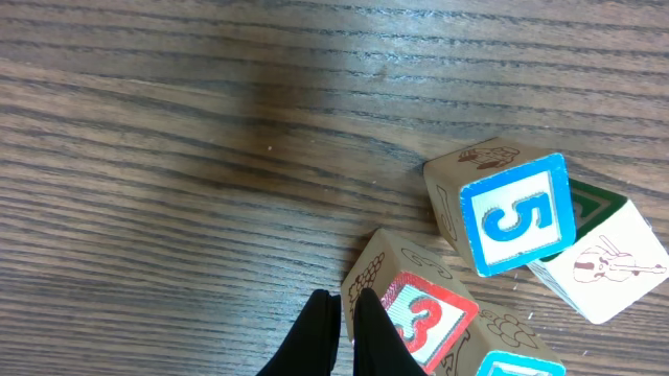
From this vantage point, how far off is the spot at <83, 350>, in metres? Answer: 0.130
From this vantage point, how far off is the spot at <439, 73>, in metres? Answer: 0.110
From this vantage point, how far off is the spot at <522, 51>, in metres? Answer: 0.110
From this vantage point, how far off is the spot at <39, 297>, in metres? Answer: 0.122
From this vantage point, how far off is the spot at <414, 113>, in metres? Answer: 0.113
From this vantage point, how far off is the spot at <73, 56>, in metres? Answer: 0.101
